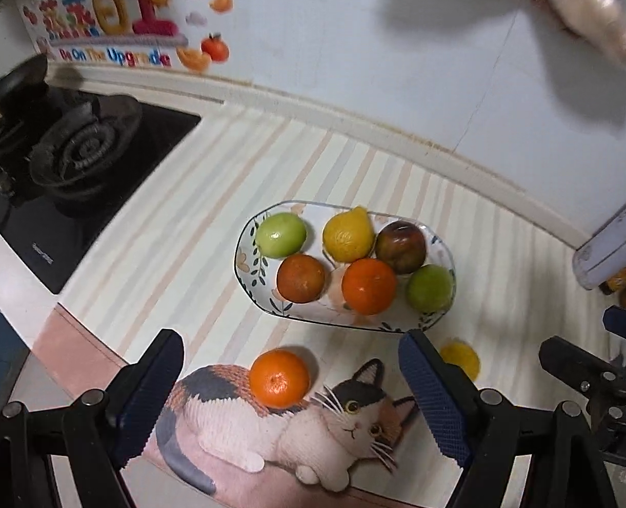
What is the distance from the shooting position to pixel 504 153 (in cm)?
40.9

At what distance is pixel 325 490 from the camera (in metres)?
0.276

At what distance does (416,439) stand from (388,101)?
0.466 metres

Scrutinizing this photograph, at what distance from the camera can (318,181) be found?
18.31 inches

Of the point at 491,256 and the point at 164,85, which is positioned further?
the point at 164,85

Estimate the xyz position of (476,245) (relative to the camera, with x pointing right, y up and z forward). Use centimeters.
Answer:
(25.1, 1.2, 43.7)

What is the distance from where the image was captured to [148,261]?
385mm

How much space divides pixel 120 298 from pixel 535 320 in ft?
1.957

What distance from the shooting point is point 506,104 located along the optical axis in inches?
13.44

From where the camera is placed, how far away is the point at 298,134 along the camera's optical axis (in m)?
0.510

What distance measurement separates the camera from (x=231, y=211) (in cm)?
43.0

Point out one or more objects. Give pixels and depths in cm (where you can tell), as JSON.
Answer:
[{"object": "dark pan", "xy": [5, 94]}, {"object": "black gas hob", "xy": [77, 174], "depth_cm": 40.8}, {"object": "colourful sticker", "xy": [117, 25], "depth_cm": 44.3}, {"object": "striped countertop mat", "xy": [205, 225], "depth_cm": 41.7}]

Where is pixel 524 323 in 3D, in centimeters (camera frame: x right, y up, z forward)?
(31.6, -10.4, 38.3)

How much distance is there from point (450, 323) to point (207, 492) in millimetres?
360

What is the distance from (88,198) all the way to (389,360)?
1.686 ft

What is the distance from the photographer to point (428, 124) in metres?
0.437

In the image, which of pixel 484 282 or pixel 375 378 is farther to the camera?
pixel 484 282

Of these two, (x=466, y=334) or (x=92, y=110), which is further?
(x=92, y=110)
